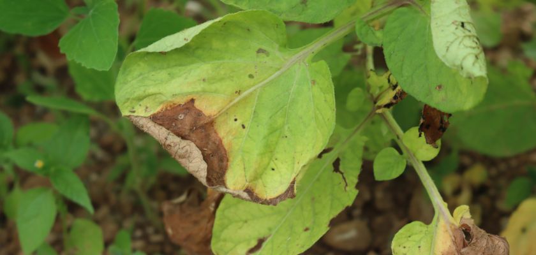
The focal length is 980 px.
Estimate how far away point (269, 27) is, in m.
0.234
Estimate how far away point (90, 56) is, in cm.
23.9
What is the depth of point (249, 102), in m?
0.230
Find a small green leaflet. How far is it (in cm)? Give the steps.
Pixel: (238, 100)
Edge pixels: (140, 50), (324, 144)
Size in the image = sqrt((324 - 140)^2 + (144 - 50)^2) = 207 px
Real size ≈ 4.8 cm
Distance from the camera = focal length * real size / size in the image = 980 * 4.8 / 207 = 22.7 cm
